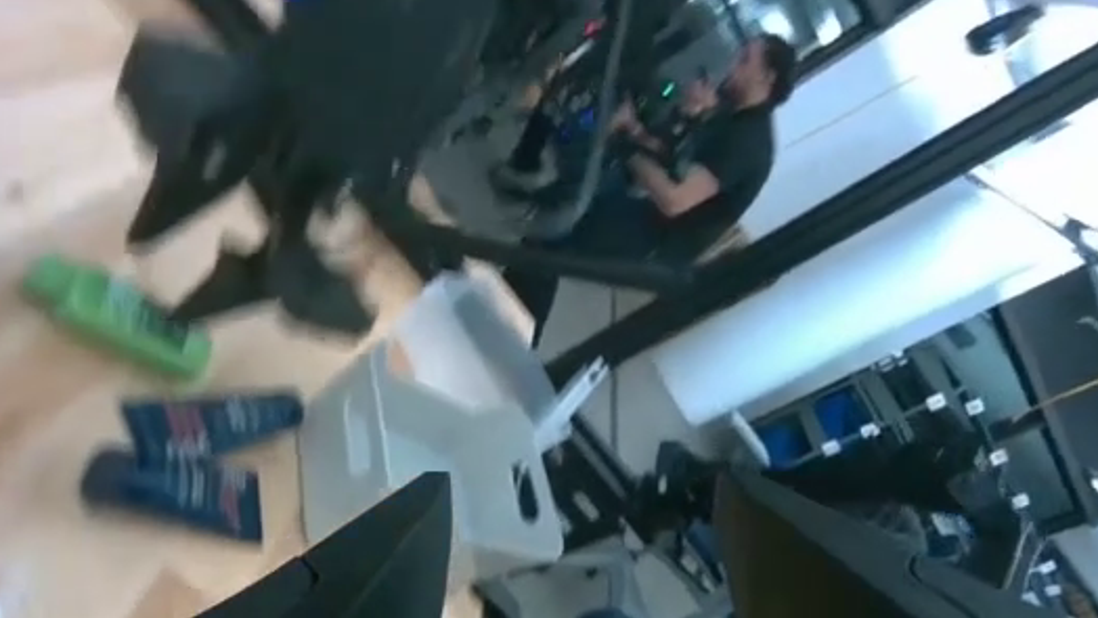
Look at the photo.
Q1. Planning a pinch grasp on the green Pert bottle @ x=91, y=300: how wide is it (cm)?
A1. 3.5 cm

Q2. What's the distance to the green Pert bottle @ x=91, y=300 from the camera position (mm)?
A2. 361 mm

